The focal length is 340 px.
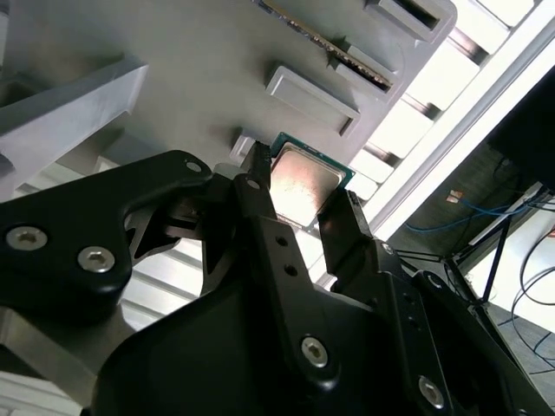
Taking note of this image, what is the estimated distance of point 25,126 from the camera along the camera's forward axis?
0.113m

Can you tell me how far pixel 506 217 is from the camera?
98.2 centimetres

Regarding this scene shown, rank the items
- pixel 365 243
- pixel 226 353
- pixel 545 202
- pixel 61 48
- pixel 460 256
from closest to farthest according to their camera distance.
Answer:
1. pixel 226 353
2. pixel 365 243
3. pixel 61 48
4. pixel 545 202
5. pixel 460 256

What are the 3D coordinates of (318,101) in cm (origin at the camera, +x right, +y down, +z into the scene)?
(2.5, -6.2, 20.2)

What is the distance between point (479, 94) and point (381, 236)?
12.0 centimetres

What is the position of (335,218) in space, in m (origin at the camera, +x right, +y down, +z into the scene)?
(0.025, 0.005, 0.147)

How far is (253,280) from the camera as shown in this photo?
0.081m

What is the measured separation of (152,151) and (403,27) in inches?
6.56

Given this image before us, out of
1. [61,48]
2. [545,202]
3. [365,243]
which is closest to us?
[365,243]

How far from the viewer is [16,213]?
6.5 cm

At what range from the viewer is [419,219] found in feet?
4.230

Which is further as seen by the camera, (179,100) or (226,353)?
(179,100)

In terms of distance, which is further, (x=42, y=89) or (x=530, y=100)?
(x=530, y=100)

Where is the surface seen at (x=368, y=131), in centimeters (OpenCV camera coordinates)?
(6.0, -4.9, 22.2)

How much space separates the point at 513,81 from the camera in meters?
0.211

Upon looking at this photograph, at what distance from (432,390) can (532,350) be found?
2062mm

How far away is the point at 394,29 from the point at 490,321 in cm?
103.2

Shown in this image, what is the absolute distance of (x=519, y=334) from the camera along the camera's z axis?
1.555 metres

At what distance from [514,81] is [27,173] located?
264mm

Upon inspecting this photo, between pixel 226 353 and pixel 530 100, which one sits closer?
pixel 226 353

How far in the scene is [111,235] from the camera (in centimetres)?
7.1

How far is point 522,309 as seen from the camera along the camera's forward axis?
4.405 feet

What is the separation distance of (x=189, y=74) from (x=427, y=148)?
0.164 metres
